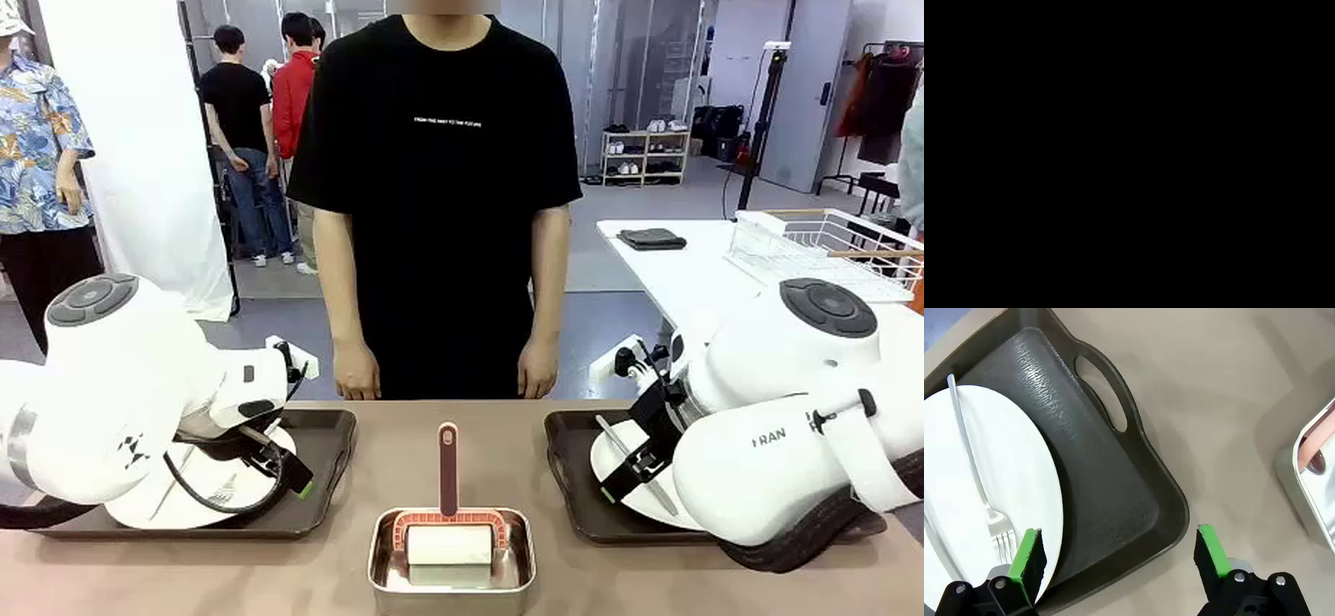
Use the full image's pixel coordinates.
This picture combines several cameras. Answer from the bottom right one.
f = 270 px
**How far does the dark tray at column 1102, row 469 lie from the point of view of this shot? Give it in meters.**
About 0.24 meters.

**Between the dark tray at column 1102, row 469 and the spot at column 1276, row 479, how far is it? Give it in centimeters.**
About 16 centimeters.

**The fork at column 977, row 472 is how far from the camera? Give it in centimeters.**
About 23 centimeters.

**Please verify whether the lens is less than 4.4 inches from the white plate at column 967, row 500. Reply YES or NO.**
NO.

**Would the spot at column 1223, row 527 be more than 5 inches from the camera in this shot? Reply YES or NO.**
YES.

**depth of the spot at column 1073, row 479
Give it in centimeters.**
About 24 centimeters.

